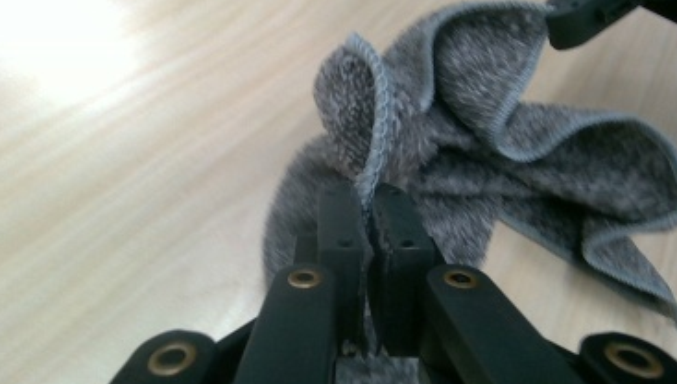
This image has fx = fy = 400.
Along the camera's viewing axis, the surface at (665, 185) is 186 millimeters out.
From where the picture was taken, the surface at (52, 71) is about 224 millimeters away.
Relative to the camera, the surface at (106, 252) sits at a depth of 177 millimeters.
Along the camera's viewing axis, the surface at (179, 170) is 206 millimeters out.
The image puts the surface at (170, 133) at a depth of 217 millimeters.
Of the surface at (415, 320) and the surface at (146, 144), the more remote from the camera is the surface at (146, 144).
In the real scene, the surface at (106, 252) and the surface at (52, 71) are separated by 124 millimeters, point to point.
